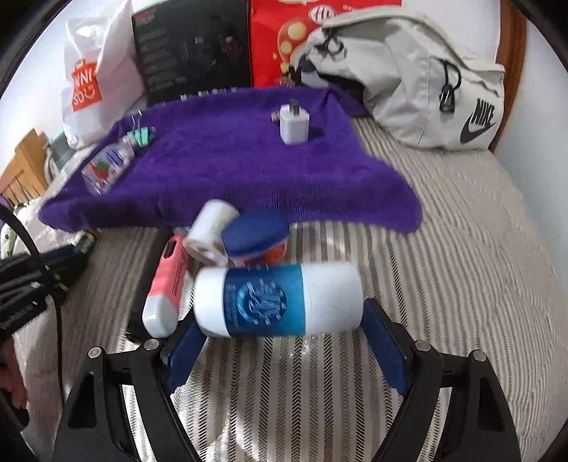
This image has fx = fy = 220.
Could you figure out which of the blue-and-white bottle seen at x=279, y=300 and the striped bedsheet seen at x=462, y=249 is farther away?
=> striped bedsheet
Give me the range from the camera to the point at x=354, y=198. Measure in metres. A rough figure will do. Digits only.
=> 0.13
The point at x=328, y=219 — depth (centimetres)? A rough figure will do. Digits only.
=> 15
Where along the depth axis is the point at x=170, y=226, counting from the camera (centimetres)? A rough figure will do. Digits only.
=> 15
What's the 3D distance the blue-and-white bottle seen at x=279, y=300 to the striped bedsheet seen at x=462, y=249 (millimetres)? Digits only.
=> 157
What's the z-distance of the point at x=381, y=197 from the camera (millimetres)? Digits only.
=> 134
